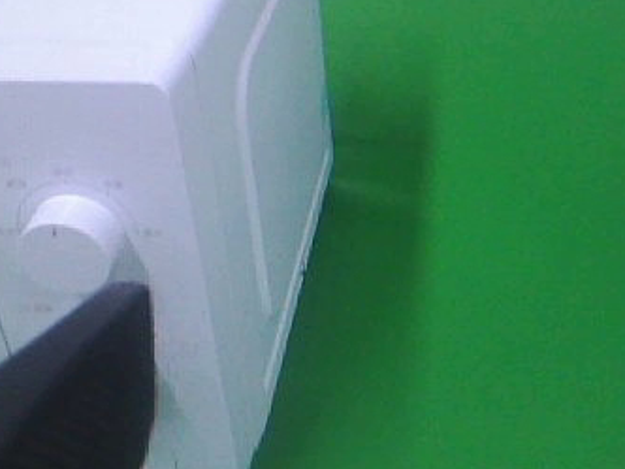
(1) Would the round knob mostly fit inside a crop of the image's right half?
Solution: No.
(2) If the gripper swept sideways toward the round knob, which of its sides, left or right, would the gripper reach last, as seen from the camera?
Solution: Left.
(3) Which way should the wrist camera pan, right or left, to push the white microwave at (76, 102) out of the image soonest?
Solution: Right.
